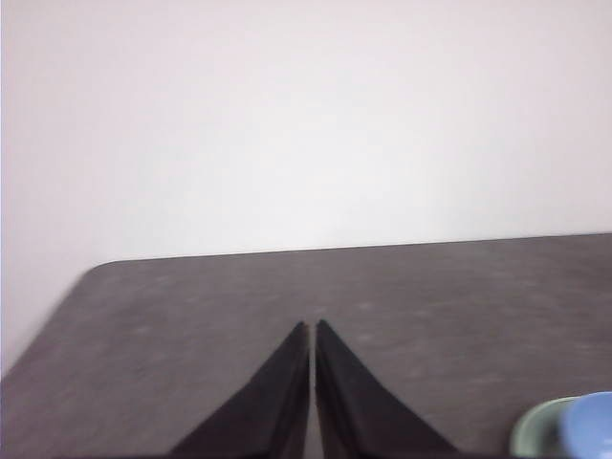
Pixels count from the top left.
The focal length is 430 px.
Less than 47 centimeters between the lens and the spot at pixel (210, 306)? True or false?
false
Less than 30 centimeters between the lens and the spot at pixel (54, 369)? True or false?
false
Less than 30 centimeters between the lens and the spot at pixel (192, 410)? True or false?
false
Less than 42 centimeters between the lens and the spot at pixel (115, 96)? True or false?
false
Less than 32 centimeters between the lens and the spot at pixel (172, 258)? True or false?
false
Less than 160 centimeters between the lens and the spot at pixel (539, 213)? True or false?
true
